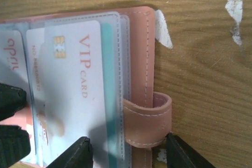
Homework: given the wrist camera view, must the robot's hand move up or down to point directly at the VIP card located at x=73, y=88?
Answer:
Up in the wrist-cam view.
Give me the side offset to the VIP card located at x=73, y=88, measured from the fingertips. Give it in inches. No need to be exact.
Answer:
I'd say 1 in left.
